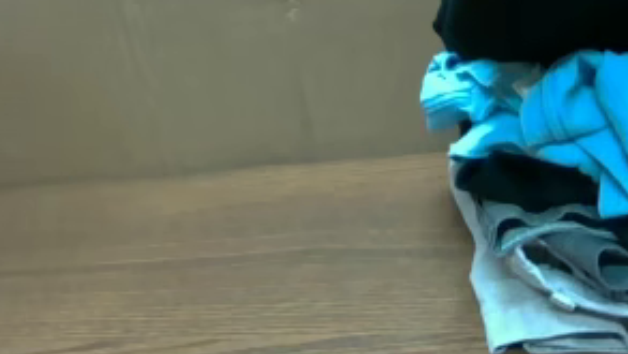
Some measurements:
Q: How far is pixel <558, 348> from me, looking through this camera?
A: The depth is 0.373 meters.
Q: Figure out whether pixel <273, 71> or pixel <442, 123> is nearer the camera.
A: Pixel <442, 123>, it seems.
Q: Between pixel <515, 187> and pixel <223, 104>, what's closest to the camera?
A: I'd say pixel <515, 187>.
Q: Along the viewing direction, how far away is pixel <485, 185>?
A: 0.387 meters.
Q: From where this photo was taken, how far away is pixel <202, 200>?
A: Estimated at 0.614 meters.
